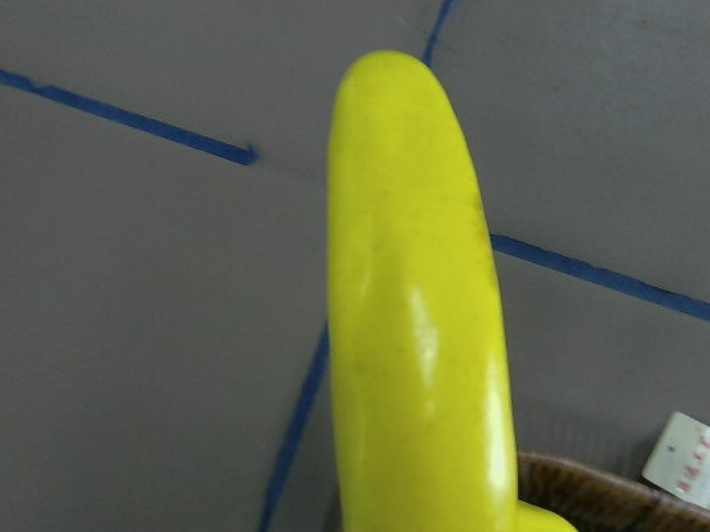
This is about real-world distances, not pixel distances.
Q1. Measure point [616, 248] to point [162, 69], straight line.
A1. 32.1cm

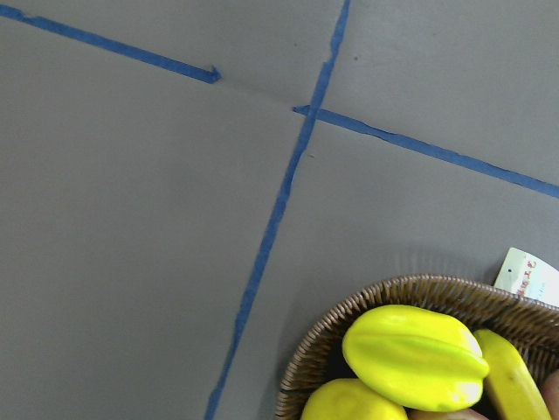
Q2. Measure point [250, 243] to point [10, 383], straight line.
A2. 23.3cm

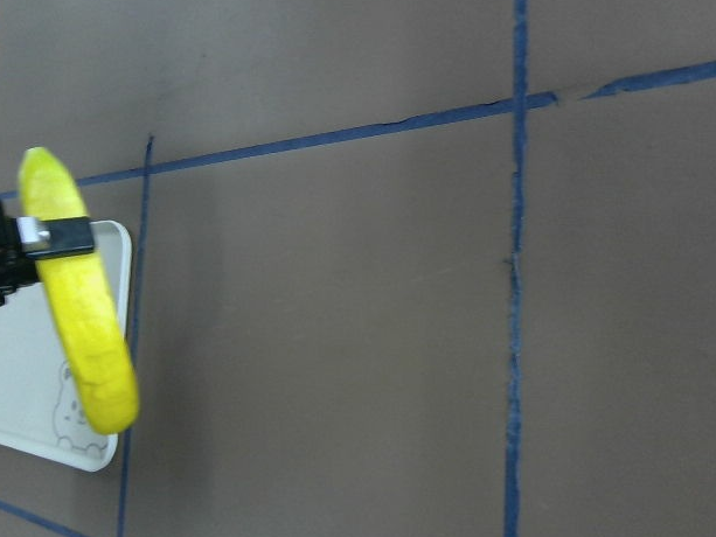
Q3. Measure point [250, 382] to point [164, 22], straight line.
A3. 40.4cm

